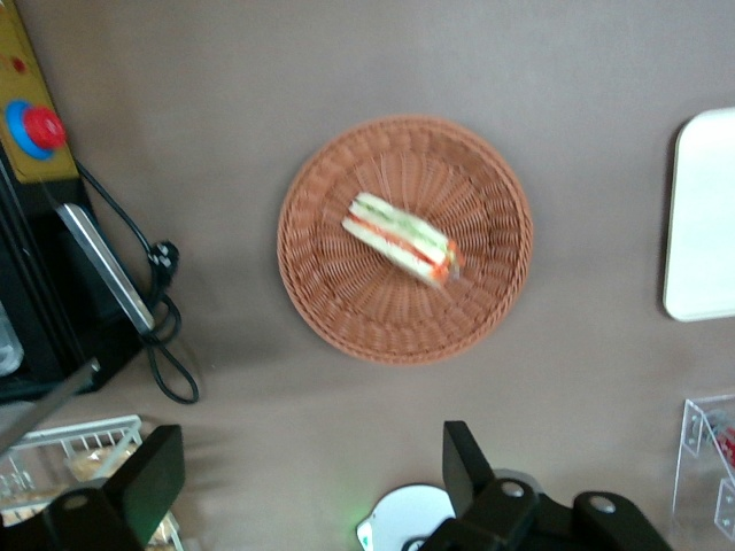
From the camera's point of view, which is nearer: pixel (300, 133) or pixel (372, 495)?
Pixel (300, 133)
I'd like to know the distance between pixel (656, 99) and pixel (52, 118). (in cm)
67.8 centimeters
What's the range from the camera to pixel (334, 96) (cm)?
51.2 centimeters
